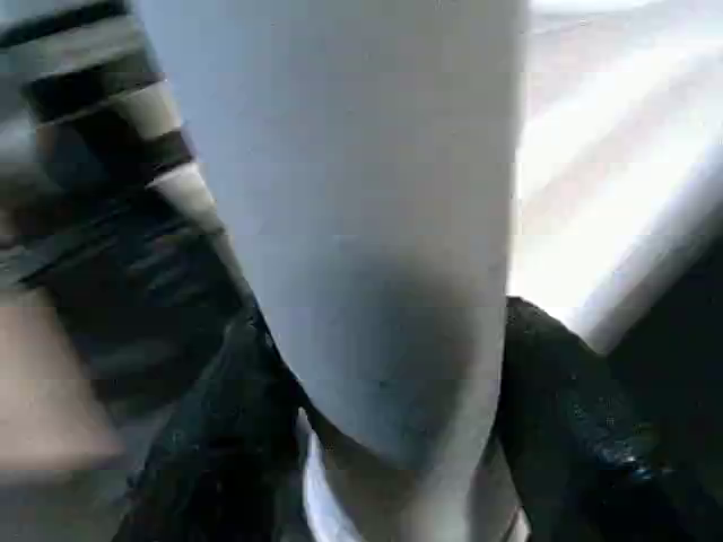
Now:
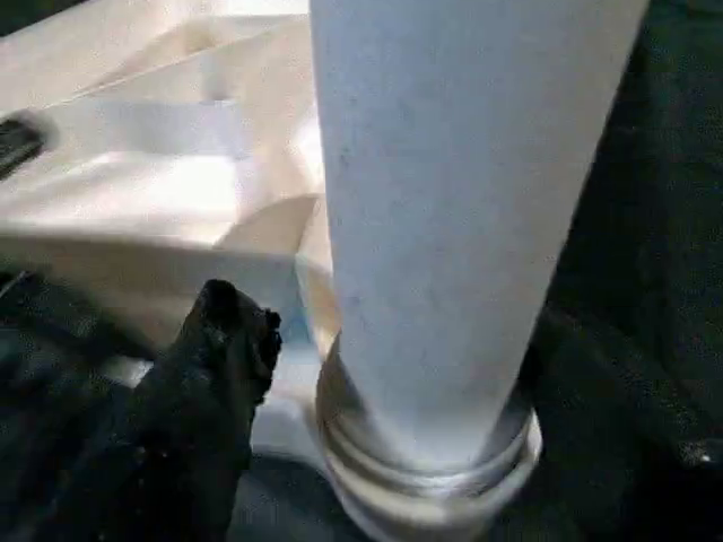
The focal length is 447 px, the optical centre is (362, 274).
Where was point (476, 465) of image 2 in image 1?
out of view
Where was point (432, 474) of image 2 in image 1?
out of view
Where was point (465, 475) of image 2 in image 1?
out of view
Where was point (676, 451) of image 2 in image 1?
on the gripper
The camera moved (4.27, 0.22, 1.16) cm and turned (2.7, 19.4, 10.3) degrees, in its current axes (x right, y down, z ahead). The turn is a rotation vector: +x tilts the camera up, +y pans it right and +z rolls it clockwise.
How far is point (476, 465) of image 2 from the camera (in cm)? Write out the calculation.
Match in image 1: out of view, so can't triangulate
Estimated depth ≈ 9.6 cm
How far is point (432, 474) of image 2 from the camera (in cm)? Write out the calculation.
Match in image 1: out of view, so can't triangulate
Estimated depth ≈ 9.8 cm
